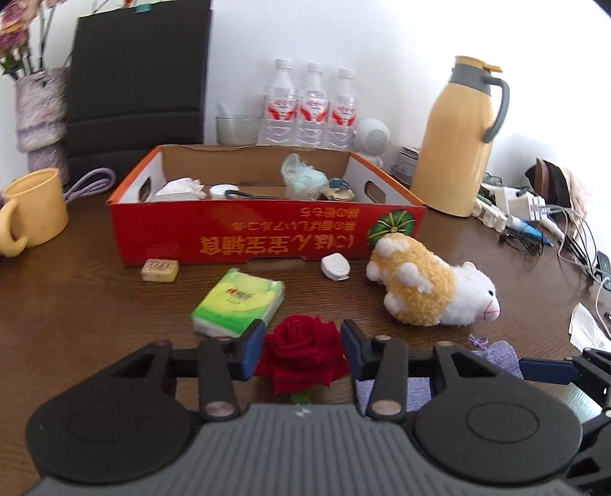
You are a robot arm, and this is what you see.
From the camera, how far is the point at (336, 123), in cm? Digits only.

52.2

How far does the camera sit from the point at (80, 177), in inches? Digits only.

15.0

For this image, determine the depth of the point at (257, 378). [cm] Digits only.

17.9

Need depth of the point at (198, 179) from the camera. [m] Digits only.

0.436

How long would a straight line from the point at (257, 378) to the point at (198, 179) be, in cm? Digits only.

36.1

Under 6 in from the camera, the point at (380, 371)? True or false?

true

